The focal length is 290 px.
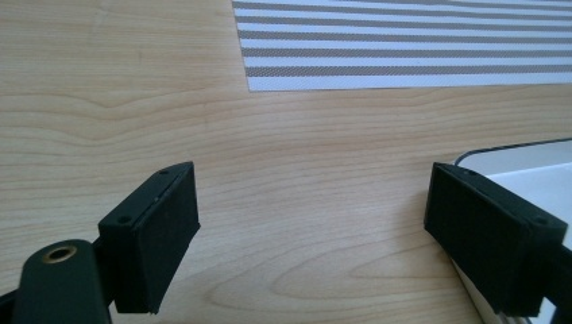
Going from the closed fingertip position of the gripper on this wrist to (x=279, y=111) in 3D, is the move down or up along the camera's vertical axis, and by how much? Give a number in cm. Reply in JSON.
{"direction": "up", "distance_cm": 4.0}

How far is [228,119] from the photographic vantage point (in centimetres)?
18.4

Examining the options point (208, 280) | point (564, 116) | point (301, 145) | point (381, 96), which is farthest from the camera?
point (564, 116)

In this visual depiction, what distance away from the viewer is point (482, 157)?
0.167 m

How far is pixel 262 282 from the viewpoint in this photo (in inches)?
5.23

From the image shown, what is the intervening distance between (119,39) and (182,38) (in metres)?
0.044

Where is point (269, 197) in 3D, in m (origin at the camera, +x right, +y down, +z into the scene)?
(-0.008, 0.020, 0.157)

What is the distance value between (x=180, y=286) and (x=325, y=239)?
72 mm

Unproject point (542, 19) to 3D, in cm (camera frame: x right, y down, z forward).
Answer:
(31.6, -17.3, 35.5)

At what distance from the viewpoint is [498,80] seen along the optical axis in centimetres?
25.9

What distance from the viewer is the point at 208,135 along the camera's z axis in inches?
6.87

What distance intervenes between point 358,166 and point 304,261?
2.68 inches

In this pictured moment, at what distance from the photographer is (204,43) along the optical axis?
223mm

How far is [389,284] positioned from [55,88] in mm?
221

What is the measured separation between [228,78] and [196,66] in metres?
0.026

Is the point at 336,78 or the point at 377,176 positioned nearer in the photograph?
the point at 377,176

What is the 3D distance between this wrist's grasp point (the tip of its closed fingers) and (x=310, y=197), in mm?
51

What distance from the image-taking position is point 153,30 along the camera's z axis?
0.224 meters

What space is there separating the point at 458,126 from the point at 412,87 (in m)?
0.046

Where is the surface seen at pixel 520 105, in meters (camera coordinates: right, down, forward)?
(0.198, -0.047, 0.243)

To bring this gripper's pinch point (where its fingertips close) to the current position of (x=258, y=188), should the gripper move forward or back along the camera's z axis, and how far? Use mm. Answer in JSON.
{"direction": "forward", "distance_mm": 47}

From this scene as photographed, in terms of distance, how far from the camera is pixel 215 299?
126 millimetres

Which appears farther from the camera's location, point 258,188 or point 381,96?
point 381,96

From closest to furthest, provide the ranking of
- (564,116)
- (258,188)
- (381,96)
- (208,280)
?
(208,280), (258,188), (381,96), (564,116)

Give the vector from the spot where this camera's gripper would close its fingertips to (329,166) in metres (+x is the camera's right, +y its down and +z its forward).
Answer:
(0.016, -0.004, 0.062)

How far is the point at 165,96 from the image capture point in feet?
0.614
